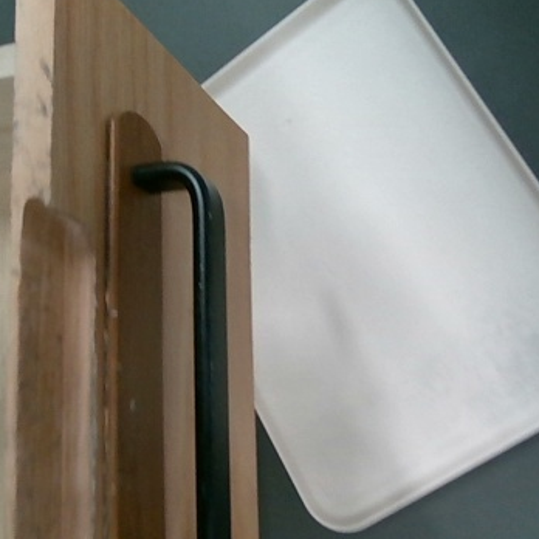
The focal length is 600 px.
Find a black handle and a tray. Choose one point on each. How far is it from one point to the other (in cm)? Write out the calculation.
Black handle: at (163, 175), depth ≈ 18.2 cm
Tray: at (437, 318), depth ≈ 44.3 cm
Gap in the image plane ≈ 12.3 cm
Depth gap = 44.3 − 18.2 = 26.1 cm
Straight-line distance = √(gap in the image plane² + depth gap²) = √(12.3² + 26.1²) = 28.9 cm
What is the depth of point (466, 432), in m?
0.431
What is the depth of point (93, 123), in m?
0.170
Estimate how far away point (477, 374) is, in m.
0.432
